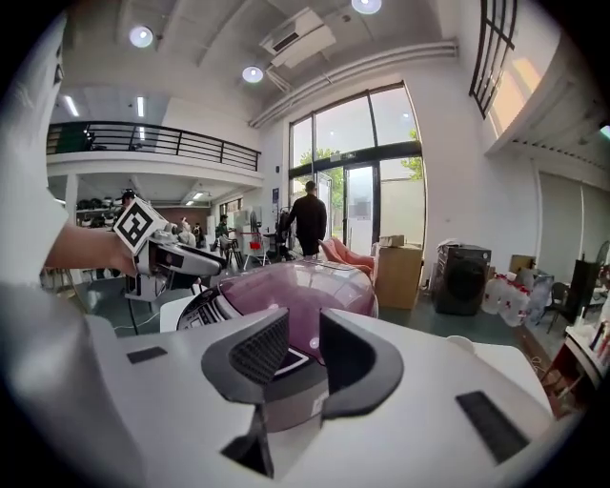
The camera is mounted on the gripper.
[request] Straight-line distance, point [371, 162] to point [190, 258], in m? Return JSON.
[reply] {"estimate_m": 3.52}
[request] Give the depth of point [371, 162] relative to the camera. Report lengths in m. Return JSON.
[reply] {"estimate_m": 2.79}
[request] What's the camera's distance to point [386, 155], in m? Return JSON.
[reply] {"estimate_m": 2.56}
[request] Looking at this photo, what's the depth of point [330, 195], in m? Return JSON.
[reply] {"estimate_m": 3.72}
